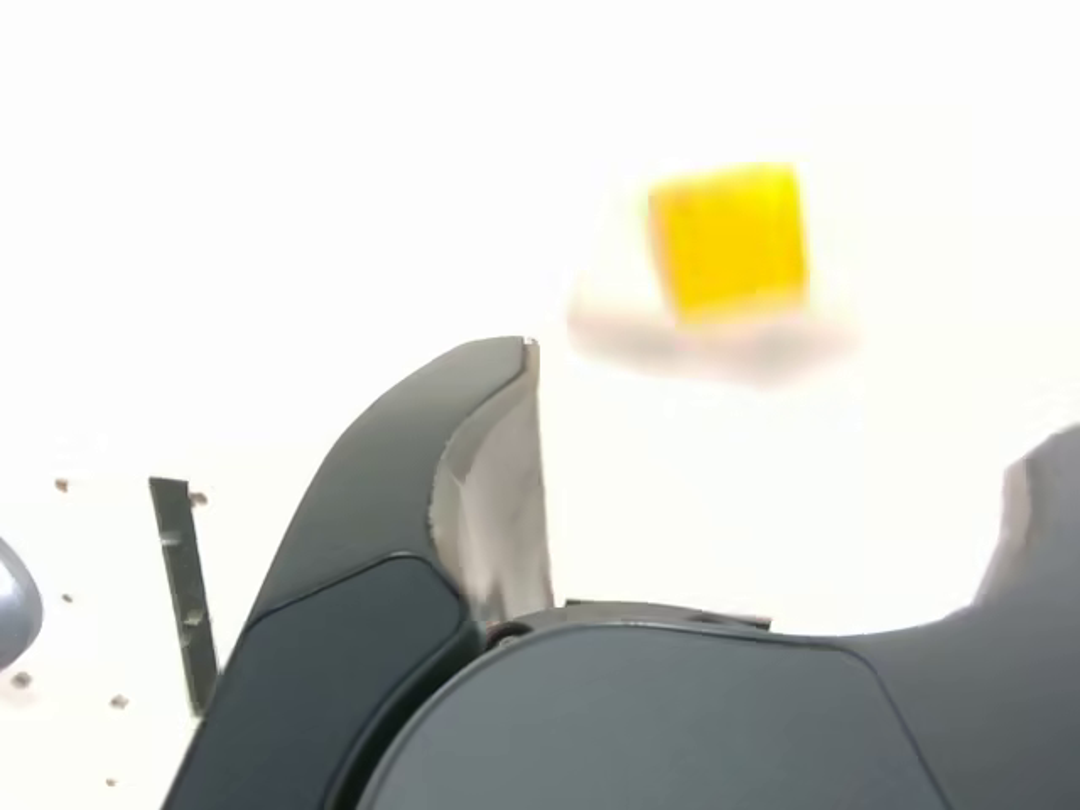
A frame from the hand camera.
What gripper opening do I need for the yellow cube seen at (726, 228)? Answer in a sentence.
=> The real-world width of the yellow cube seen at (726, 228) is close to 43 mm.
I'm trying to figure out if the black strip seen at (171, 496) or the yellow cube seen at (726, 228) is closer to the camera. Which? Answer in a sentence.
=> In the comparison between the black strip seen at (171, 496) and the yellow cube seen at (726, 228), the closer to the camera is the yellow cube.
